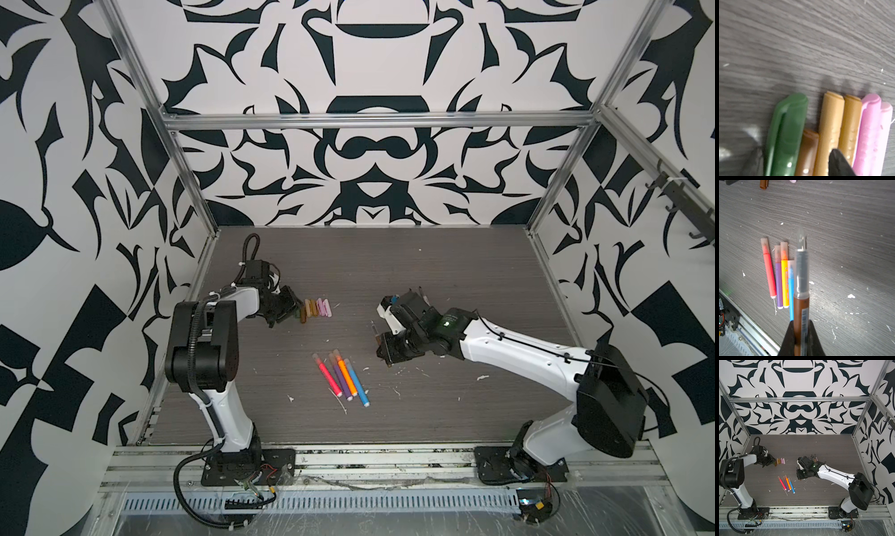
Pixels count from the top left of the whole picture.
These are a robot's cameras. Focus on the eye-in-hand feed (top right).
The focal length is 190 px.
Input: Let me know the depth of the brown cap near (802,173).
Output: Roughly 11.1 cm.
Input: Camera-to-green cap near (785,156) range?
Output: Roughly 9.9 cm.
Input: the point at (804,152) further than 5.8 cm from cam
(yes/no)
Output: Yes.
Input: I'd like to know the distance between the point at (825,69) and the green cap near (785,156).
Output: Roughly 4.9 cm.
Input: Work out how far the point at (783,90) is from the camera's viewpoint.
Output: Roughly 10.0 cm.
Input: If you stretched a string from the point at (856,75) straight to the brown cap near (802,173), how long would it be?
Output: Roughly 6.7 cm.
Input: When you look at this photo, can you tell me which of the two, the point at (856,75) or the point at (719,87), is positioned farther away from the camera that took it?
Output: The point at (856,75).
